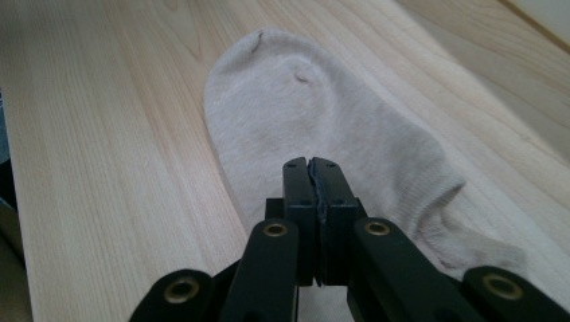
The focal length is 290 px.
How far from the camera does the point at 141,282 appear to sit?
0.429 feet

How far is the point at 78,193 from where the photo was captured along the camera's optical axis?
0.153 metres

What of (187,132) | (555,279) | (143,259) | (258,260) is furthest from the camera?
(187,132)

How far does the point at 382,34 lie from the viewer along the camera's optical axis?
0.522 feet

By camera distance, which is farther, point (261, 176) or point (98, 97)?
point (98, 97)

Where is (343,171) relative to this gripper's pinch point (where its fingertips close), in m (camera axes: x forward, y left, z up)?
(0.020, -0.018, 0.004)

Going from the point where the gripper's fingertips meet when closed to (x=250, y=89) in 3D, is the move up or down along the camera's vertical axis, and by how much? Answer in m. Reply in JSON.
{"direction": "up", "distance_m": 0.048}

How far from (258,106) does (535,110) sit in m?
0.130

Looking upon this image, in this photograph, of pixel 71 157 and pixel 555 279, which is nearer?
pixel 555 279

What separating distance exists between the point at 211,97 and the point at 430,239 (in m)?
0.123

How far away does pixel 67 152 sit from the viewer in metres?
0.163

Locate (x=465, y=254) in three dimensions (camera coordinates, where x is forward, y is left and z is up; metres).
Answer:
(0.099, -0.062, -0.032)

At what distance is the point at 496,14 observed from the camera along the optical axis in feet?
0.500

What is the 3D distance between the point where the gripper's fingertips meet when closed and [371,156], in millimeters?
36

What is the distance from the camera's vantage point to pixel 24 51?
7.87 inches

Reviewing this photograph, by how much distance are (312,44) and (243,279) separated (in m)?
0.143

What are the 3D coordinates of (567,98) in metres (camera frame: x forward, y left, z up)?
(0.131, -0.129, 0.029)

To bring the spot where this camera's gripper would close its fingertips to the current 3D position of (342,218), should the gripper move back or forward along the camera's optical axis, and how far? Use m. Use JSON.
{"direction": "back", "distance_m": 0.044}

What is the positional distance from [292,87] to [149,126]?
0.267ft

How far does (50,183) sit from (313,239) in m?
0.160

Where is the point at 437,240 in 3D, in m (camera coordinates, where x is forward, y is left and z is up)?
(0.102, -0.054, -0.028)

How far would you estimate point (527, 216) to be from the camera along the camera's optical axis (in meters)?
0.117

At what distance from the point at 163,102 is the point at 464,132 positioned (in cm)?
15.6

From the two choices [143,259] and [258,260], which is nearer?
[258,260]

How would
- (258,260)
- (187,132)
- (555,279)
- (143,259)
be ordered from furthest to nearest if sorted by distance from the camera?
(187,132) → (143,259) → (555,279) → (258,260)

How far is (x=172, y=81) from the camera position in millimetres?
170

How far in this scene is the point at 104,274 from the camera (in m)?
0.135
